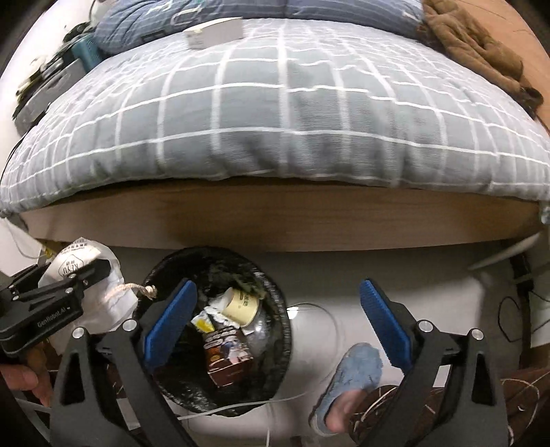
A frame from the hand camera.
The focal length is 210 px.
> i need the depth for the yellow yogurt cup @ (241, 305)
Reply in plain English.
Relative to the camera, the yellow yogurt cup @ (241, 305) sits at a depth of 44 centimetres.
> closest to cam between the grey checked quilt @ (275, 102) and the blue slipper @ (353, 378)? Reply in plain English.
Between the blue slipper @ (353, 378) and the grey checked quilt @ (275, 102), the nearer to the camera turns out to be the grey checked quilt.
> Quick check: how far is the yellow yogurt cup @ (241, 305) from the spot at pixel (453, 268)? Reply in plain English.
The yellow yogurt cup @ (241, 305) and the spot at pixel (453, 268) are 69 centimetres apart.
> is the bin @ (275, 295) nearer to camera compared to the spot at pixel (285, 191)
nope
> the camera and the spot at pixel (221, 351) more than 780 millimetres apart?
nope
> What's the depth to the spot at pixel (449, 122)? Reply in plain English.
The camera sees the spot at pixel (449, 122) at a depth of 13 centimetres.
